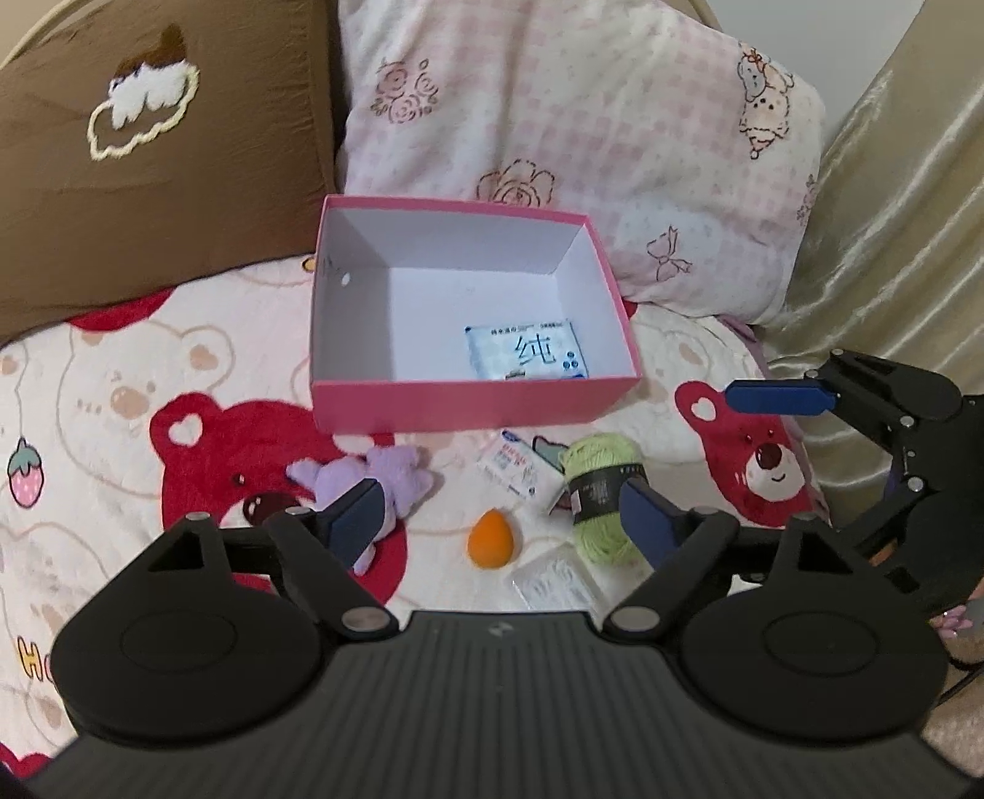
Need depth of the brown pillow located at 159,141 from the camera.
31.5 cm
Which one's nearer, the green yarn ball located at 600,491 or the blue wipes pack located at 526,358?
The green yarn ball
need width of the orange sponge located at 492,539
4.0 cm
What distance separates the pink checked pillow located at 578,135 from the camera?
44.7 cm
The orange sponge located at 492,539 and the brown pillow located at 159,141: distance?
51.0 cm
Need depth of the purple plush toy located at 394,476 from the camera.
38.5 cm
